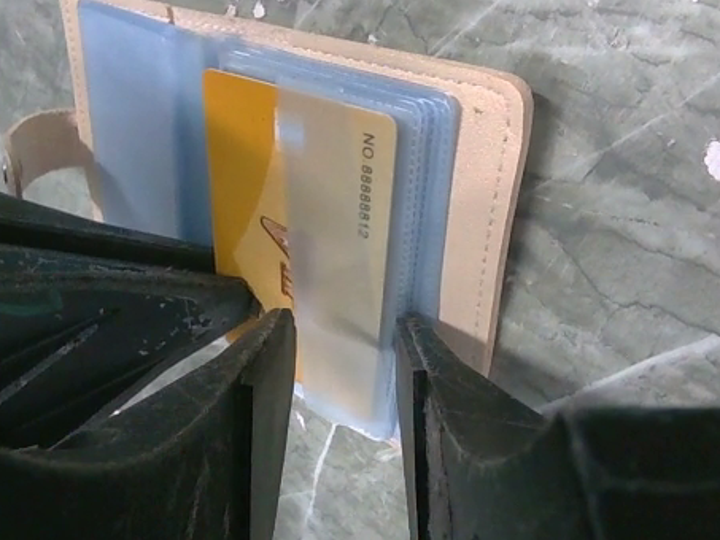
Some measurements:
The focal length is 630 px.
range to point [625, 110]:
11.0 cm
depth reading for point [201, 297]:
16.3 cm
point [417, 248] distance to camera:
14.1 cm
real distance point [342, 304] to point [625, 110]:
8.0 cm
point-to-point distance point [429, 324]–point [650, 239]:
5.4 cm
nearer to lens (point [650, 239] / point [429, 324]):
point [650, 239]
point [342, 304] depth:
15.8 cm
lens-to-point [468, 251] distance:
13.3 cm
